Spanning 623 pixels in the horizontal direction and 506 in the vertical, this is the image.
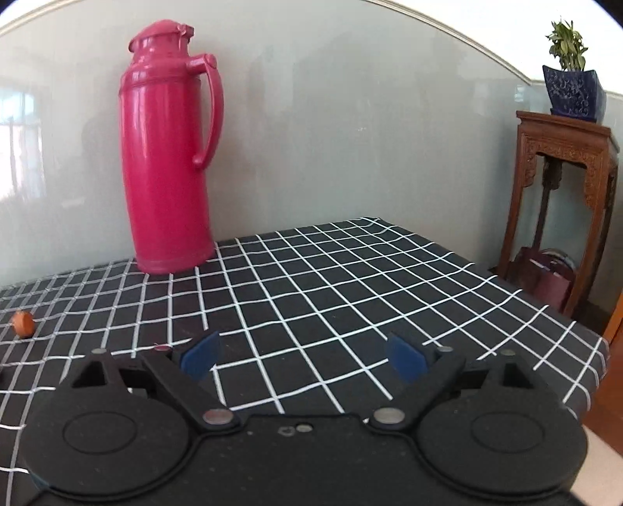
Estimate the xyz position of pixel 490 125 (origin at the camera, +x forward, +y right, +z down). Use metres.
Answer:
(0.718, 0.599, -0.450)

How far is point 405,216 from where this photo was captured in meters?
0.691

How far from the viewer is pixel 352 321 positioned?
11.32 inches

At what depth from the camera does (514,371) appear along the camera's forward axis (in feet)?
0.230

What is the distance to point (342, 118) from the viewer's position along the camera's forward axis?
1.760 ft

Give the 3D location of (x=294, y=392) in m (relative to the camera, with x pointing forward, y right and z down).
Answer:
(0.205, -0.008, 0.096)

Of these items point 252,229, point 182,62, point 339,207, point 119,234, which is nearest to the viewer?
point 182,62

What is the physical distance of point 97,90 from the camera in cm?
33.3

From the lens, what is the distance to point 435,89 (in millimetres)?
594

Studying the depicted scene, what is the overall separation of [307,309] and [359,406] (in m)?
0.136

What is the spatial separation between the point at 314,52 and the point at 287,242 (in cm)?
38.5

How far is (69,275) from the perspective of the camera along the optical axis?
379 millimetres

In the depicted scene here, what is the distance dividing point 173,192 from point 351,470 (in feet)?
1.301

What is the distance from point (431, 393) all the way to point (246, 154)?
50.6cm

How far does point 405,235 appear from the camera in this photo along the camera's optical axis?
504 millimetres

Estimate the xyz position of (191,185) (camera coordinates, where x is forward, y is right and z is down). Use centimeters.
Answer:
(37.6, -16.0, -11.3)

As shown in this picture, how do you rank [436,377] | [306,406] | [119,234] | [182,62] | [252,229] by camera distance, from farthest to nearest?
1. [252,229]
2. [119,234]
3. [182,62]
4. [306,406]
5. [436,377]

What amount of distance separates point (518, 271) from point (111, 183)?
1.034 meters

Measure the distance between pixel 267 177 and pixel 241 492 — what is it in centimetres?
53.1

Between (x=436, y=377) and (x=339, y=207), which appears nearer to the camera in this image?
(x=436, y=377)

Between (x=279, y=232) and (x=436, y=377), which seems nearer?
(x=436, y=377)

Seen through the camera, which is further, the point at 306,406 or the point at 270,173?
the point at 270,173

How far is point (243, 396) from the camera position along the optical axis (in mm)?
200
